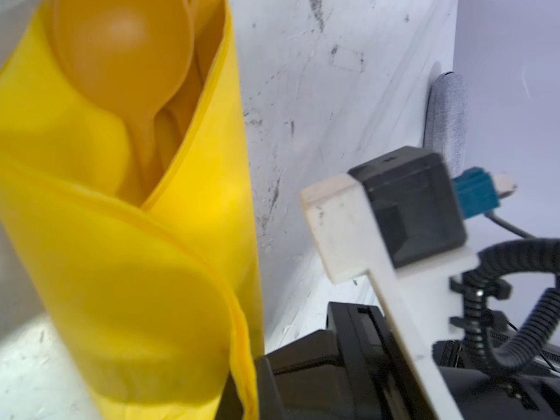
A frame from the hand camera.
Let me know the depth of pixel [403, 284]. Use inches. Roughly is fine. 4 inches
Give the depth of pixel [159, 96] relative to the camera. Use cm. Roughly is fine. 10 centimetres
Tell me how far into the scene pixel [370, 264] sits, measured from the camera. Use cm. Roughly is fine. 10 centimetres
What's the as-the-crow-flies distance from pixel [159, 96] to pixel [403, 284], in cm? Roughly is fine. 10 centimetres
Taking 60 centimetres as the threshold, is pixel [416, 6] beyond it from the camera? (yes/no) No
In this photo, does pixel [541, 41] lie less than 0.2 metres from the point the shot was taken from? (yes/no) No
